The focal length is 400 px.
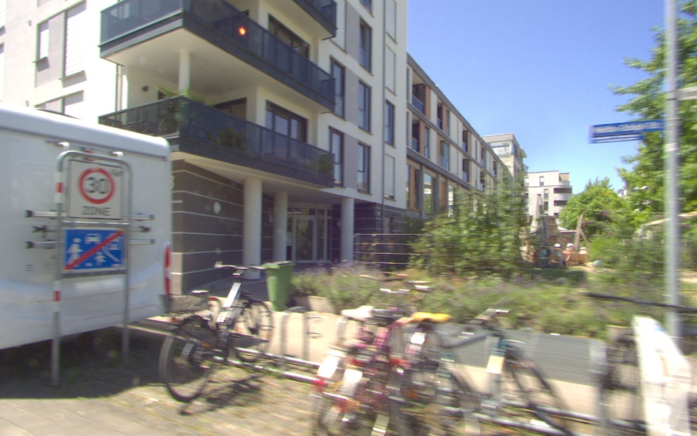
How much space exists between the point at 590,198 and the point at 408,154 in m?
34.7

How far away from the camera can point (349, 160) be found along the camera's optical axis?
17742 millimetres

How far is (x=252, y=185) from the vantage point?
42.5 feet

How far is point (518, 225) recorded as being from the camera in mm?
8317

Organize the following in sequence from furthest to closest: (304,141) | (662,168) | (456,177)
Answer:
(456,177)
(304,141)
(662,168)

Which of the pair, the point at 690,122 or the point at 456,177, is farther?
the point at 456,177

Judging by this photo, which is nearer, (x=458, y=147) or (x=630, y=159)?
(x=630, y=159)

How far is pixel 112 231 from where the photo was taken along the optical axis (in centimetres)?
439

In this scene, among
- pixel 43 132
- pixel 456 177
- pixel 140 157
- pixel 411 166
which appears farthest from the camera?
pixel 456 177

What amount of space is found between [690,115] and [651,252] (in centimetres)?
307

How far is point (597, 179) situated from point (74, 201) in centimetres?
5930

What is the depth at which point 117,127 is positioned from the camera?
4.90 metres

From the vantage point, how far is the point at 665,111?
8691 mm

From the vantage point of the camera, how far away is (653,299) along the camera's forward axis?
6136mm

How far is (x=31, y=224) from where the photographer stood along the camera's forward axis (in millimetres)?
4151

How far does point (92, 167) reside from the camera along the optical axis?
13.8 ft

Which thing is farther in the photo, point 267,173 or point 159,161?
point 267,173

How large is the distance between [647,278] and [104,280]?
319 inches

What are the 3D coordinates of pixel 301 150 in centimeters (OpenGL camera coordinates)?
(-184, 255, -1582)

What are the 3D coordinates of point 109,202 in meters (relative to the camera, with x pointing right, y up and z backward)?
(-2.61, 0.16, -4.34)

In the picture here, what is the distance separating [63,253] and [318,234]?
58.8 feet

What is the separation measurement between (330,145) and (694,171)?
44.9 ft

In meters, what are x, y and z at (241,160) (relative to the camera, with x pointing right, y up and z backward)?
(-2.93, 1.52, -10.99)
